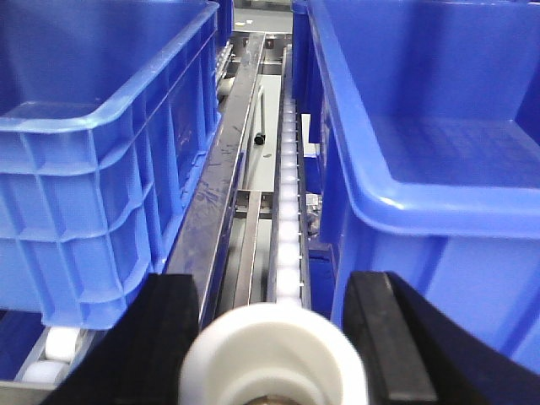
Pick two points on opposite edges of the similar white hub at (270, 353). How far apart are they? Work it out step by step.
True size ≈ 3.5 cm
Endpoints: (187, 353), (357, 353)
Size in the image = 357 − 187 = 170 px
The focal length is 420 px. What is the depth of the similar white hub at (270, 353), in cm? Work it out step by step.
Distance from the camera = focal length × true size ÷ size in the image = 420 × 3.5 ÷ 170 = 8.6 cm
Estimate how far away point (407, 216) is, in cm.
17.5
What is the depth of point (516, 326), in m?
0.239
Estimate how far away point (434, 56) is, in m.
0.572
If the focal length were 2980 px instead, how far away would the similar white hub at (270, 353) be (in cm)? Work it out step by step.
Distance from the camera = focal length × true size ÷ size in the image = 2980 × 3.5 ÷ 170 = 61.4 cm
